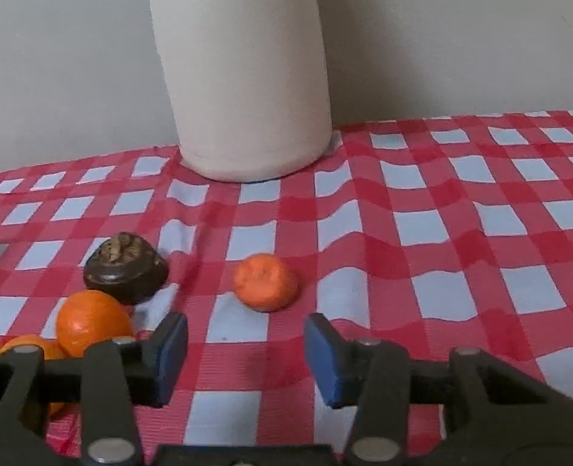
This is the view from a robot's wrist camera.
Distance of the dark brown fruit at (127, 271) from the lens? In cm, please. 22 cm
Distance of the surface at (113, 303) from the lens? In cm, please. 19 cm
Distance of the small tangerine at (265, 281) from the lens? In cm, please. 21 cm
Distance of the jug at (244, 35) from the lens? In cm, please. 27 cm
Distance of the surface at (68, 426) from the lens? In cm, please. 16 cm
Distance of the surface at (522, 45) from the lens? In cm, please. 38 cm
